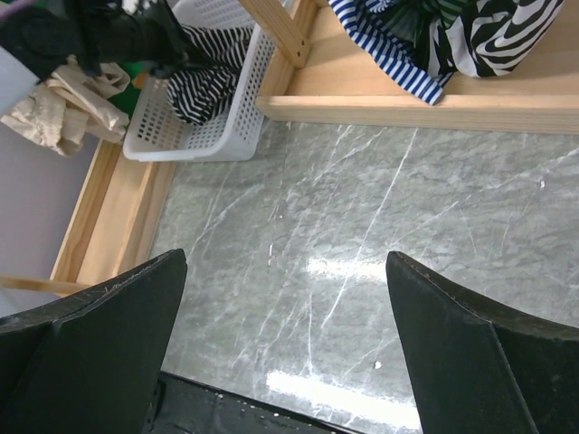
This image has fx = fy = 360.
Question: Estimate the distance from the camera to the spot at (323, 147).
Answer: Roughly 534 mm from the viewpoint.

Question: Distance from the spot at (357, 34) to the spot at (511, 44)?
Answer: Best guess: 153 mm.

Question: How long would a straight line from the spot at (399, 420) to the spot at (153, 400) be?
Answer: Roughly 385 mm.

